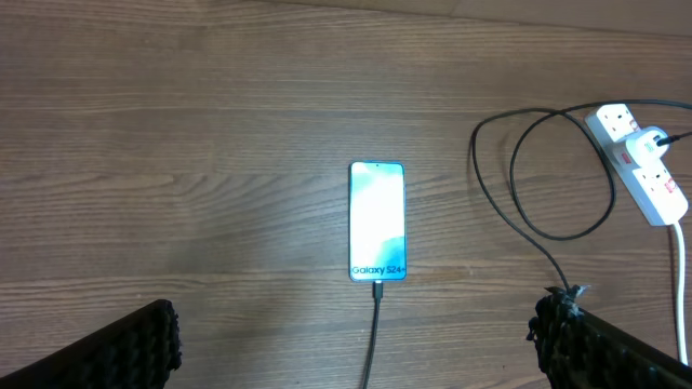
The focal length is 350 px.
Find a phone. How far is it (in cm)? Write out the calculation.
Location: (378, 187)
Edge pixels: (377, 162), (377, 280)
Apparent span = 280 − 162 = 118 px
Physical span ≈ 15.7 cm
Distance from the camera = focal length × physical span / apparent span = 350 × 15.7 / 118 = 46.6 cm
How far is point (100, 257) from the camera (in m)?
0.412
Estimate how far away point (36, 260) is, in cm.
40.0
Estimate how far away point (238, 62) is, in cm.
48.2
